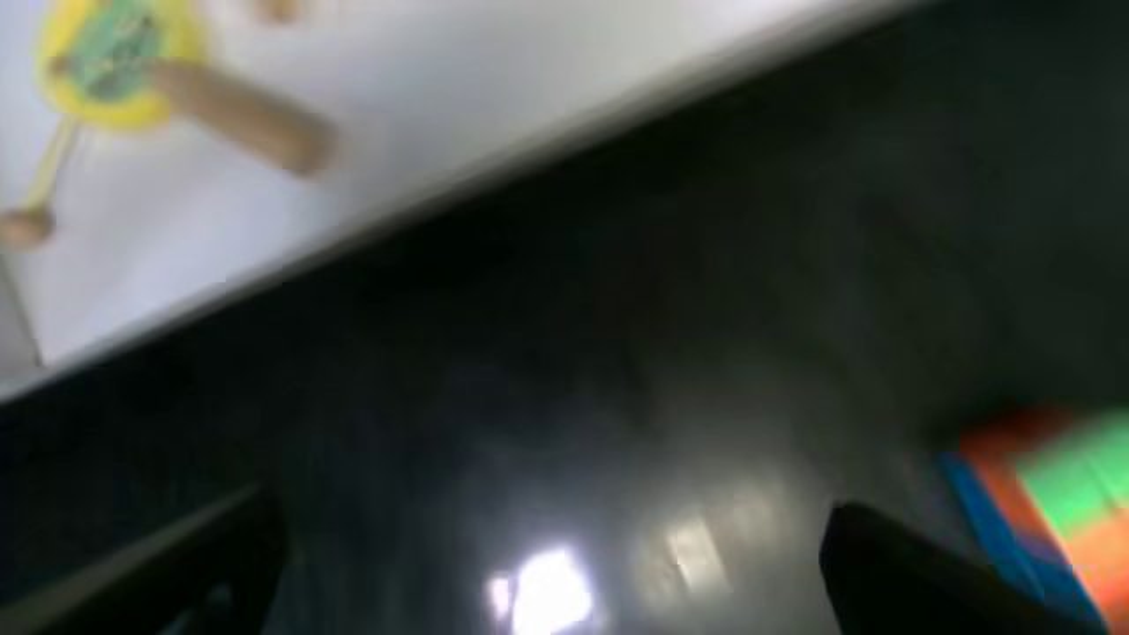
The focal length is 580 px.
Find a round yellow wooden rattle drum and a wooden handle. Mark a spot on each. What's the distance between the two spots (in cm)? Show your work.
Round yellow wooden rattle drum: at (127, 76), depth: about 18.8 cm
Wooden handle: at (260, 122), depth: about 17.8 cm
Difference across the image: about 5.3 cm
Depth difference = 18.8 - 17.8 = 1.0 cm
Distance = sqrt(difference across the image^2 + depth difference^2) = sqrt(5.3^2 + 1.0^2) = 5.4 cm
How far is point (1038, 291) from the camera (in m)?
0.266
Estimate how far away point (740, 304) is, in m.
0.265
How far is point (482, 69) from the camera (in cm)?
18.7
